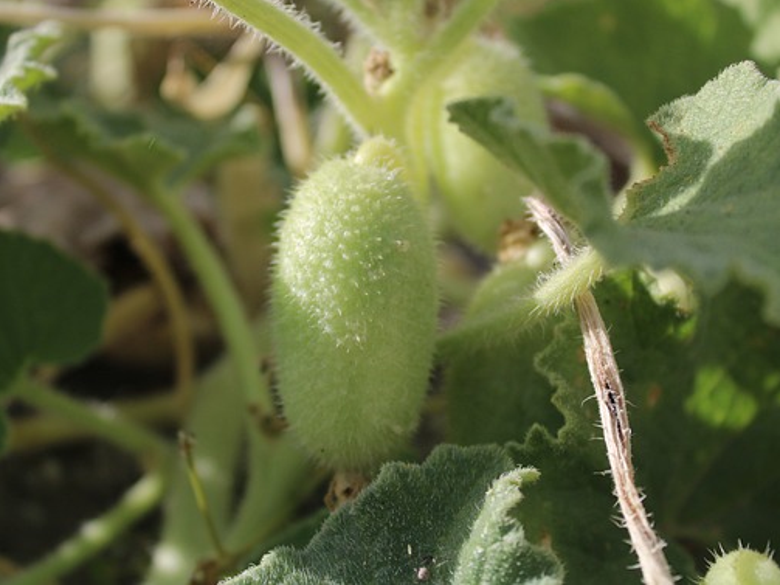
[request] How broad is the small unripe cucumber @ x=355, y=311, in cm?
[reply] 2.2
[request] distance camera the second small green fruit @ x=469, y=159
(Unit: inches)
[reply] 10.7
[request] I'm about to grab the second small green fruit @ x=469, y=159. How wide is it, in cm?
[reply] 1.8
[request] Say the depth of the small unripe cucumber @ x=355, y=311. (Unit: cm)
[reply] 23.4
